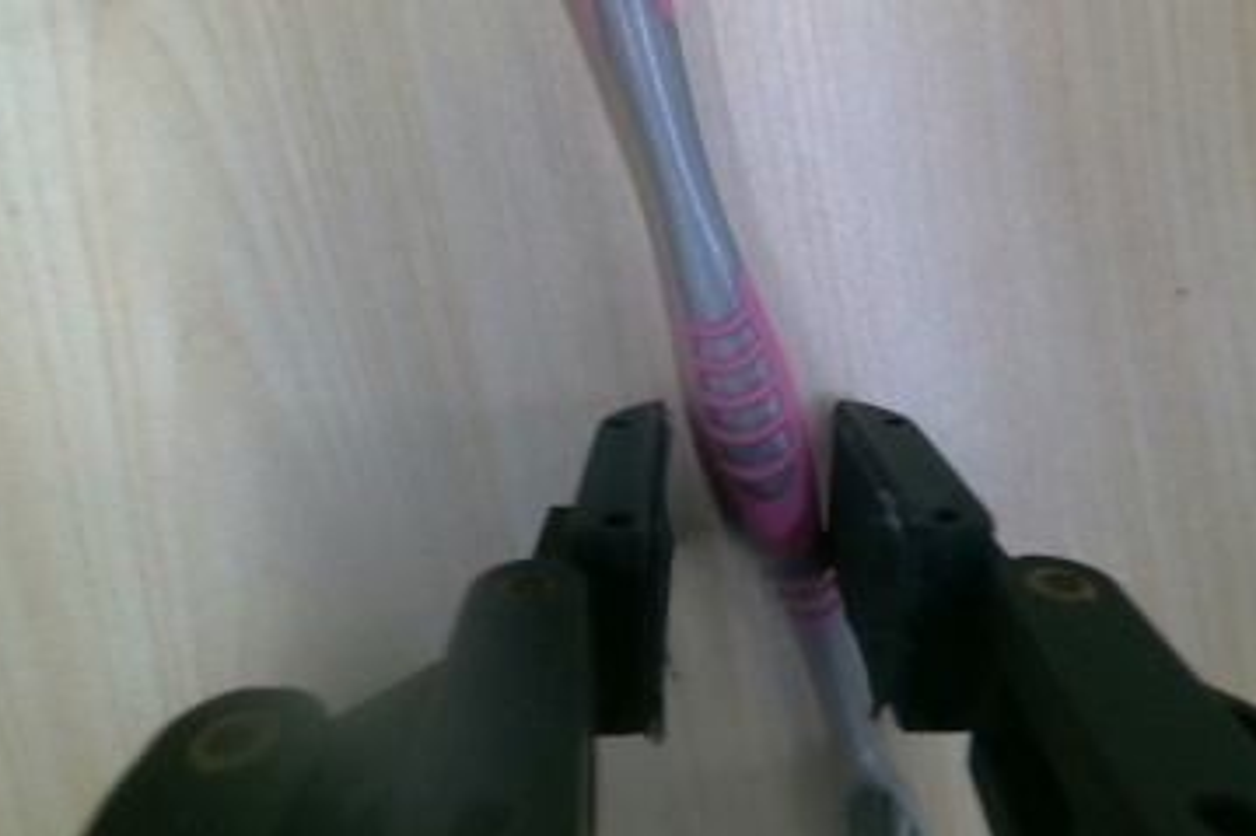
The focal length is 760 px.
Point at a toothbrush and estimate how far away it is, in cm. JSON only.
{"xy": [743, 411], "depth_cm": 8.9}
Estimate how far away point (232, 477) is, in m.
0.11
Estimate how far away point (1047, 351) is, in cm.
11.0
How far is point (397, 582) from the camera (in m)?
0.11
